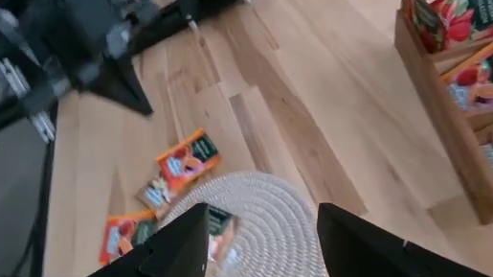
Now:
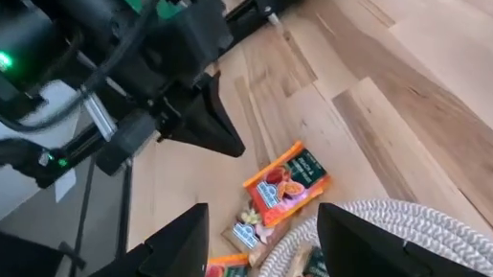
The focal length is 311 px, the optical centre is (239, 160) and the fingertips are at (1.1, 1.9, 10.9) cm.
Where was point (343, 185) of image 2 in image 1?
[228, 161]
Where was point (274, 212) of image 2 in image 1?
[178, 180]
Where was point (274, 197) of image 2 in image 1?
[178, 169]
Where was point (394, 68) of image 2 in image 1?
[274, 82]
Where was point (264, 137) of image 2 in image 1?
[176, 122]
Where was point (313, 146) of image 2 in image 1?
[211, 132]
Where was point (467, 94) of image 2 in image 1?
[311, 105]
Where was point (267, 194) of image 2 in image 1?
[174, 166]
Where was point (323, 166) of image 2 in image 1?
[216, 147]
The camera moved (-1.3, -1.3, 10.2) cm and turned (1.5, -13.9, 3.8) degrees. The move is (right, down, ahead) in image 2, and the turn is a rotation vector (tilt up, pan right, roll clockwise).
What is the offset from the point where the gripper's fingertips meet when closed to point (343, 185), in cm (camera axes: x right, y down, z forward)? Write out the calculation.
Same point in image 1: (228, 161)
Lens distortion: small
Corrected for the turn = (228, 161) rotated by (-1.5, 13.9, -3.8) degrees = (305, 167)
Parallax in x = 305 - 343 = -38 px
Pixels from centre = 305 - 239 = 66 px
Depth = (focal length * move right - pixels from centre * move ahead) / parallax = (311 * (-1.3) - 66 * 10.2) / (-38) = (-404.3 - 673.2) / (-38) = -1077.5 / (-38) = 28.4 cm
Right of the camera = (x - centre x) * depth / focal length = (343 - 239) * 28.4 / 311 = 9.5 cm
Down from the camera = (y - centre y) * depth / focal length = (185 - 160) * 28.4 / 311 = 2.3 cm
Offset = (right, down, depth) - fingertips = (9.5, 2.3, 28.4) - (1.1, 1.9, 10.9) = (8.4, 0.4, 17.5) cm
Between the fingers? no
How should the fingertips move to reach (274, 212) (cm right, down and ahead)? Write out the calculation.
Same point in image 1: (178, 180)
Lens distortion: small
Corrected for the turn = (178, 180) rotated by (-1.5, 13.9, -3.8) degrees = (256, 189)
Parallax in y = 189 - 212 = -23 px
Pixels from centre = 189 - 160 = 29 px
Depth = (focal length * move down - pixels from centre * move ahead) / parallax = (311 * (-1.3) - 29 * 10.2) / (-23) = (-404.3 - 295.8) / (-23) = -700.1 / (-23) = 30.4 cm
Right of the camera = (x - centre x) * depth / focal length = (274 - 239) * 30.4 / 311 = 3.4 cm
Down from the camera = (y - centre y) * depth / focal length = (212 - 160) * 30.4 / 311 = 5.1 cm
Offset = (right, down, depth) - fingertips = (3.4, 5.1, 30.4) - (1.1, 1.9, 10.9) = (2.3, 3.2, 19.5) cm
Between the fingers? no
